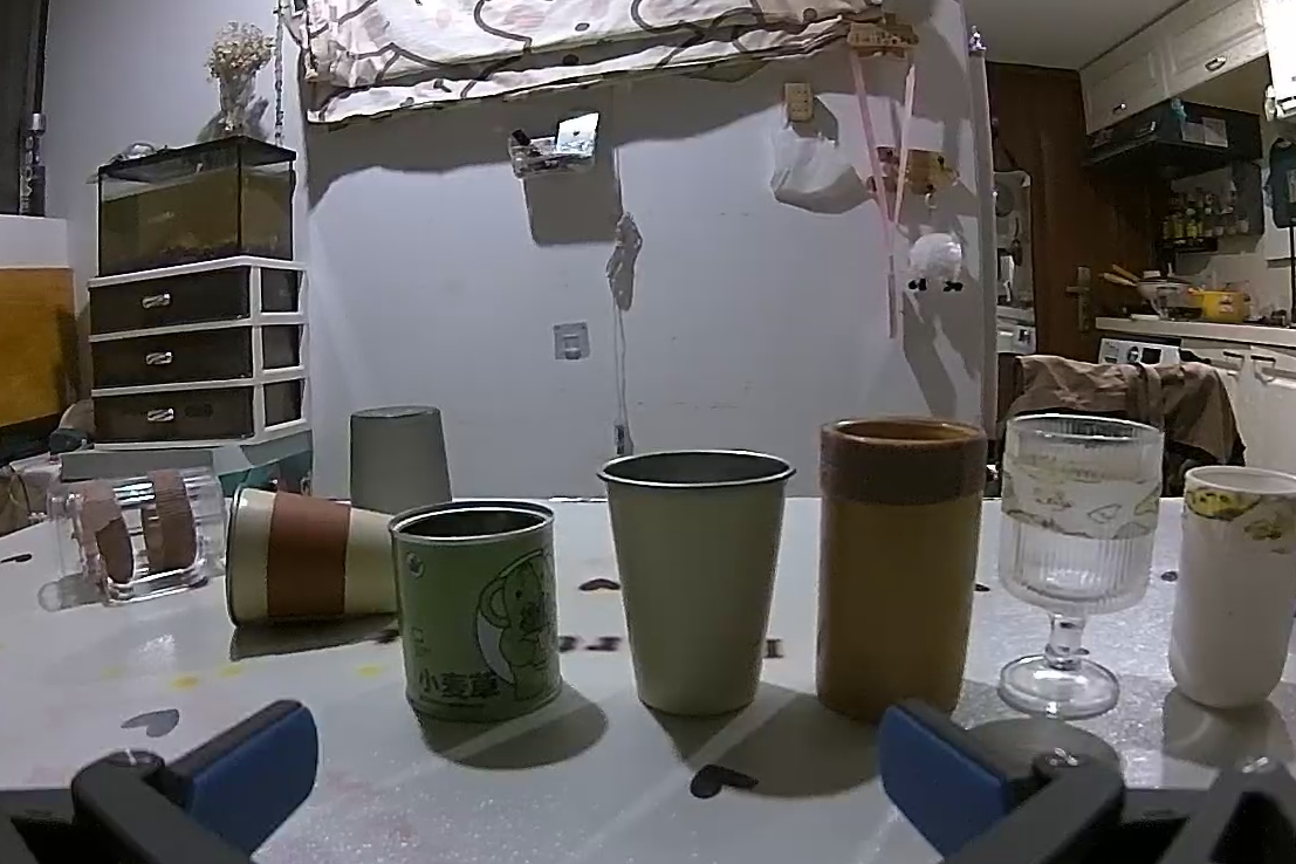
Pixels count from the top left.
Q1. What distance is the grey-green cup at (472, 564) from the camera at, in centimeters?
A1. Roughly 35.4 cm.

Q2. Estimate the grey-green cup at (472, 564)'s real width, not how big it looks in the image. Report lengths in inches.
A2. Best guess: 2.7 in.

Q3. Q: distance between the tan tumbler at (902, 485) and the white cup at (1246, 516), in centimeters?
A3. Roughly 15.3 cm in a straight line.

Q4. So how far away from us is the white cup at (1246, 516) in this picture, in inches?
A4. 11.3 in from the camera.

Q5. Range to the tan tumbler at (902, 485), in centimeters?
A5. 32.5 cm.

